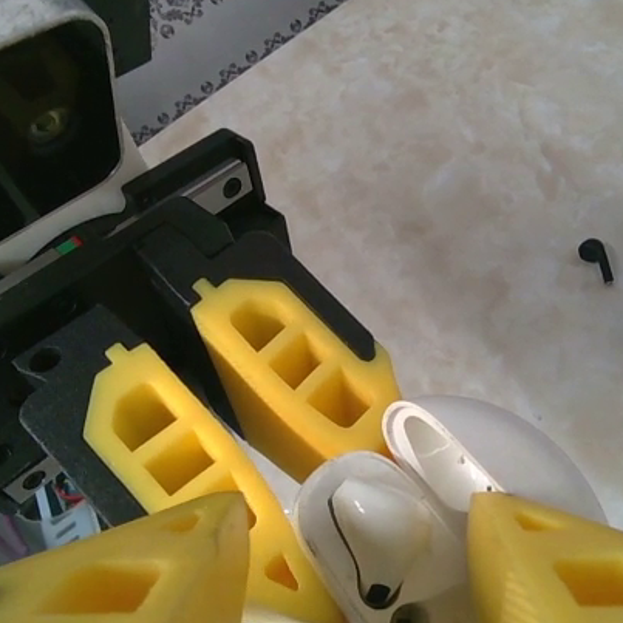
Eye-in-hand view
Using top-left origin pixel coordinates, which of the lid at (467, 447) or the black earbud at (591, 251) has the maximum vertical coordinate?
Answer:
the lid
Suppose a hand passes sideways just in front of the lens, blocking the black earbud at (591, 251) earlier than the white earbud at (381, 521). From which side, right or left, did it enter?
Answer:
right
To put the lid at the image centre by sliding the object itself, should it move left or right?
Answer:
left
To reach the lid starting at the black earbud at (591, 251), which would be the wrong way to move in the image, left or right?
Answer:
right
